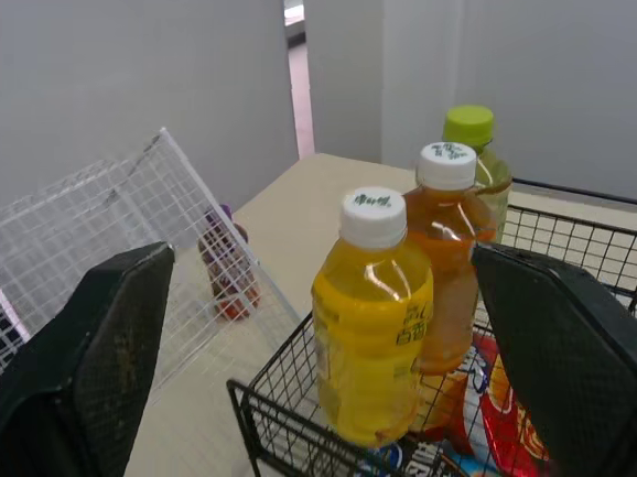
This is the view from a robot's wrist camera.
Tracing a straight line with your finger from the green cap @ (468, 123) toward the yellow juice bottle @ (370, 292), do you move right or left?
Left
Does a push to the left in the image carry the green cap @ (468, 123) away from or toward the yellow juice bottle @ (370, 292)?
Toward
If you covered the left half of this photo with your hand, would most of the orange bottle @ (450, 217) still be visible?
Yes
